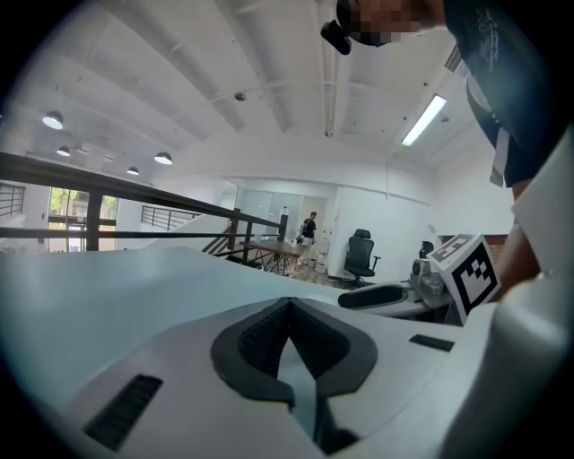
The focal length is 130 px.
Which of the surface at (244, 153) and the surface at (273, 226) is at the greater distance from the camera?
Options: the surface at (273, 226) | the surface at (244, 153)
the surface at (244, 153)
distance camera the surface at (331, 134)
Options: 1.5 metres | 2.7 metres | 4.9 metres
2.7 metres
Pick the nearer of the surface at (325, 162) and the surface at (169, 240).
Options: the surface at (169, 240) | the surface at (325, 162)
the surface at (169, 240)
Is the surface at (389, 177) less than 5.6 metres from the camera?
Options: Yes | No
Yes
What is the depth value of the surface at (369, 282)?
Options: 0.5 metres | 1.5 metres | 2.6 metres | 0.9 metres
2.6 metres
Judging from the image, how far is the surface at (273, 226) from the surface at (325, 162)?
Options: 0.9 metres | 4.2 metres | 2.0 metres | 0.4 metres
2.0 metres
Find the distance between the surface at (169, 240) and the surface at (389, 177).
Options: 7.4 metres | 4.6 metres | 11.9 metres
4.6 metres
